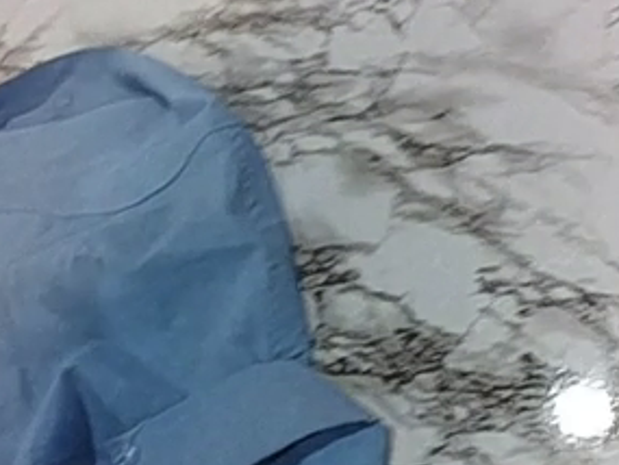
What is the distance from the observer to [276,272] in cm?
32.4

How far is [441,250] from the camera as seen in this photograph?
31.1 centimetres

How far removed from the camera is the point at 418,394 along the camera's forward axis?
0.290 m

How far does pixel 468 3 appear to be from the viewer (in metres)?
0.358

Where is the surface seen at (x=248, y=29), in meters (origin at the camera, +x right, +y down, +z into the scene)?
(-0.035, -0.117, 0.415)

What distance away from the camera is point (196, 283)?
330 millimetres

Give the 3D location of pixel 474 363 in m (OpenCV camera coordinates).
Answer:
(0.065, 0.052, 0.285)

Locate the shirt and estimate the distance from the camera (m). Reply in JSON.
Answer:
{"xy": [85, 307], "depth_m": 0.341}

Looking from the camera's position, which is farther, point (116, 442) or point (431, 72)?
point (431, 72)

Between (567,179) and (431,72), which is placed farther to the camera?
(431,72)

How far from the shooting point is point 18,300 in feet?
1.104

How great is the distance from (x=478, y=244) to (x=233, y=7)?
8.65 inches

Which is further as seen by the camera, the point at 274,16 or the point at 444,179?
the point at 274,16

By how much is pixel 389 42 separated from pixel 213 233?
13.4 centimetres

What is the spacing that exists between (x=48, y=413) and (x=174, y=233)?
9.9 centimetres

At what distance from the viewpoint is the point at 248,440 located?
0.287 metres

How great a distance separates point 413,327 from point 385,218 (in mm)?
53

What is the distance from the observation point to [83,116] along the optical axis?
41.6 centimetres
